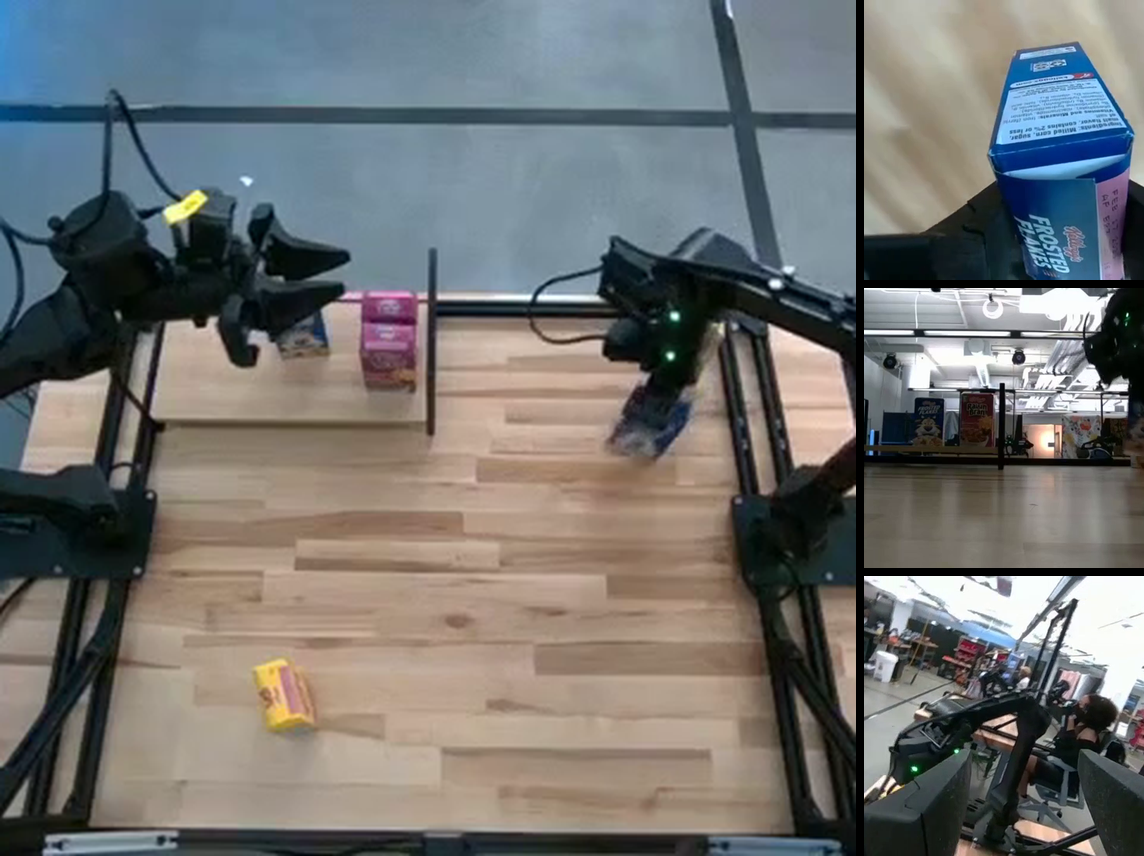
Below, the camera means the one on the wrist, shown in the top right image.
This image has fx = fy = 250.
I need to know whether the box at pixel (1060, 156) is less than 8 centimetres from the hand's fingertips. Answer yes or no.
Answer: Yes.
